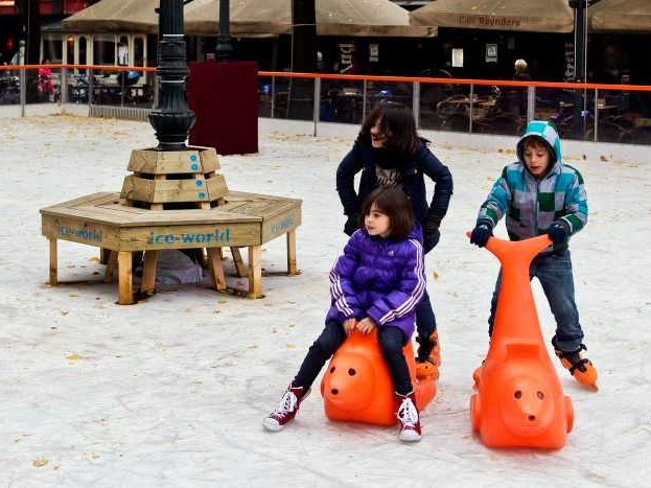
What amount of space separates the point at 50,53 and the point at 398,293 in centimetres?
3982

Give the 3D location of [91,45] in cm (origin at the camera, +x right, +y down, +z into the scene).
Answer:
(-685, -581, 3939)

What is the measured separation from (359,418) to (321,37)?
27064 millimetres

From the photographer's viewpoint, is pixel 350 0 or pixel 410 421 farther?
pixel 350 0

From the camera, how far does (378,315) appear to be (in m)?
5.92

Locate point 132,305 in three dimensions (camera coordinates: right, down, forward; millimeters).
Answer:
(-1235, 394, 8603)

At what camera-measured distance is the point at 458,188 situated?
15144 millimetres

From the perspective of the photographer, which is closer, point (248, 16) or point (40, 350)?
point (40, 350)

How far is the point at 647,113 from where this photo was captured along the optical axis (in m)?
18.0

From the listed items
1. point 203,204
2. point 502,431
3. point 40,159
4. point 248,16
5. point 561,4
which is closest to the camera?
point 502,431

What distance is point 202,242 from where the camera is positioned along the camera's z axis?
8.65m

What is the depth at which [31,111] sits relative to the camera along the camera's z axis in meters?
26.7

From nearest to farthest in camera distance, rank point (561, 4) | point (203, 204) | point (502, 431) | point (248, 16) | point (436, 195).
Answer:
point (502, 431), point (436, 195), point (203, 204), point (561, 4), point (248, 16)

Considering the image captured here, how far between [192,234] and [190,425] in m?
2.73

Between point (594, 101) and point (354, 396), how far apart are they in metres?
13.3

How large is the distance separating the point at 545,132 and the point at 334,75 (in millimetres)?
15540

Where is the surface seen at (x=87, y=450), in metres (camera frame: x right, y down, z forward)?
(-1.00, 0.87, 5.66)

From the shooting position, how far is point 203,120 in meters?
18.7

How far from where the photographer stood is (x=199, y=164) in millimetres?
9186

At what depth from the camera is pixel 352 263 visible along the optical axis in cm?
613

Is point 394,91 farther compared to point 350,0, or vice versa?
point 350,0

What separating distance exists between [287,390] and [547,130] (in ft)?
5.60

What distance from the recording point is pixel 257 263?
886cm
